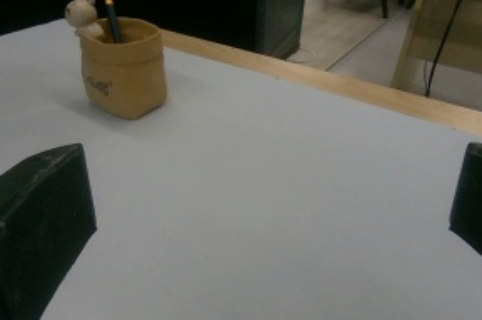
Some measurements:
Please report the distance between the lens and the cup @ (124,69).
32.5 cm.

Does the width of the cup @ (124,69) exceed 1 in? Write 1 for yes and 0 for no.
1

